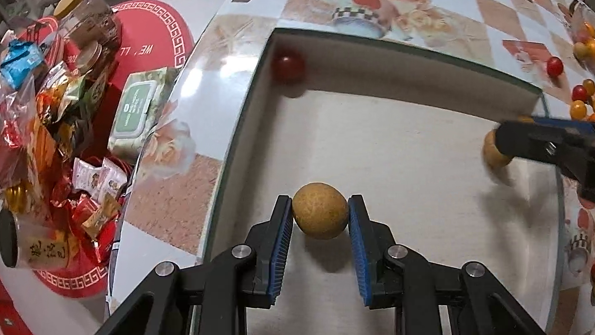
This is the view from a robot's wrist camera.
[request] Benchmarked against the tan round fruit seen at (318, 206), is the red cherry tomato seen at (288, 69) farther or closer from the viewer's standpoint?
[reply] Farther.
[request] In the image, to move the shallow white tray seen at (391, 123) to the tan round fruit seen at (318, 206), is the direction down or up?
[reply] Down.
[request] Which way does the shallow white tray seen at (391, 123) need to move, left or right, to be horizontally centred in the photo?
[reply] Left.
